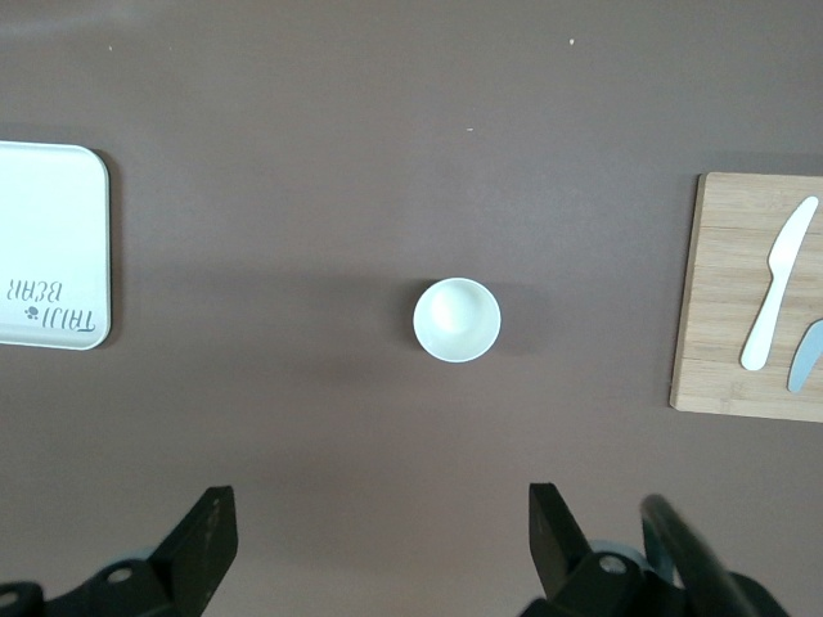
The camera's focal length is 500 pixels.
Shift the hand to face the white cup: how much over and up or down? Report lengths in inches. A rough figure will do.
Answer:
right: 2 inches, up: 1 inch
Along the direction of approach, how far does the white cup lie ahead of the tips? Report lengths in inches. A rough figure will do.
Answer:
14 inches
